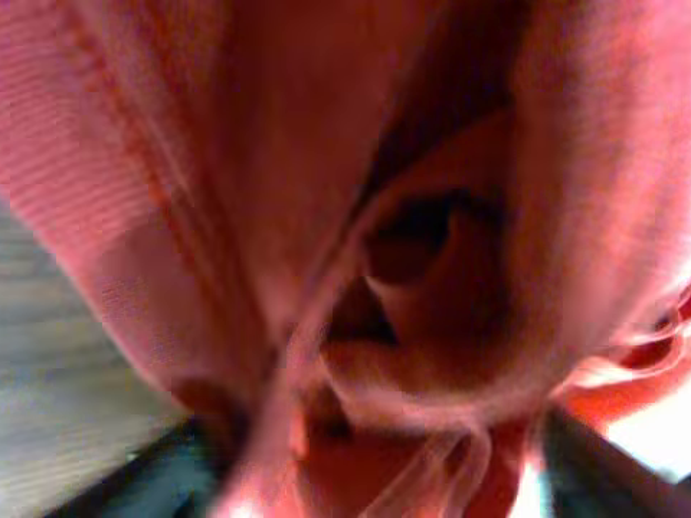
Input: How far off is the spot at pixel (585, 481) from whoever took this picture? I need it in centimetres.
Output: about 6.6 cm
Input: How far from the camera would you say the spot at pixel (482, 161) is? I need it in centimetres.
Output: about 6.9 cm
Input: what is distance of the spot at pixel (598, 196) to the camera
I need it in centimetres.
Output: about 5.8 cm
Input: please estimate depth for the spot at pixel (320, 405)
I need it in centimetres.
Output: about 8.4 cm
